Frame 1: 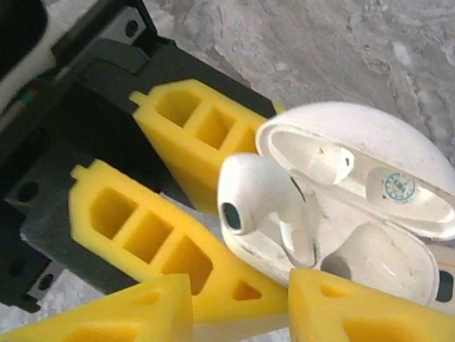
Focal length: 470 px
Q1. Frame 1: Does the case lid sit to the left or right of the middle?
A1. Right.

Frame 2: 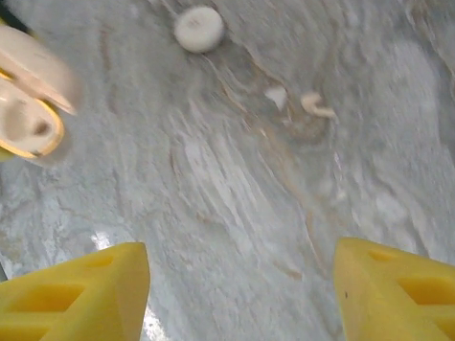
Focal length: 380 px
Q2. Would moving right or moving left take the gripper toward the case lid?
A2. Left.

